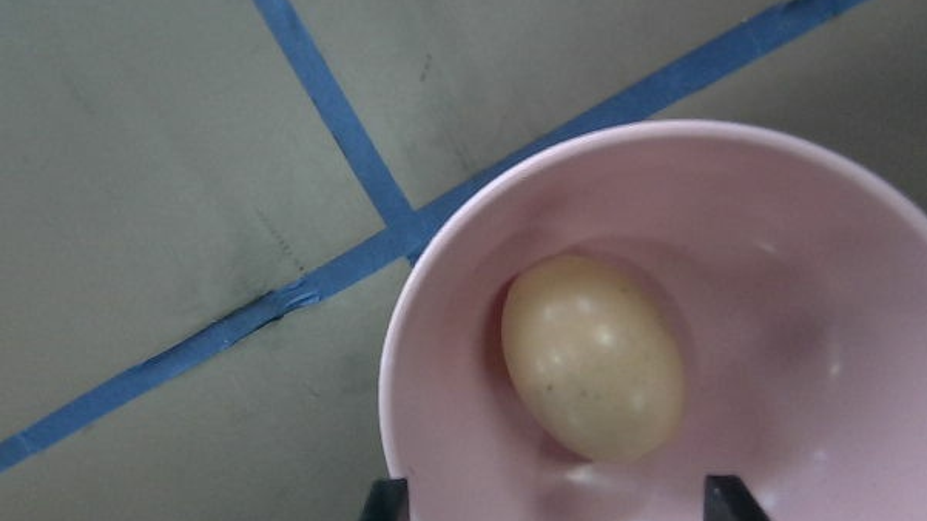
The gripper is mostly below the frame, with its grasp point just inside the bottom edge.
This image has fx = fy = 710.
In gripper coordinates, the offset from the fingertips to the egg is 1.2cm right, 3.1cm up and 2.6cm forward.
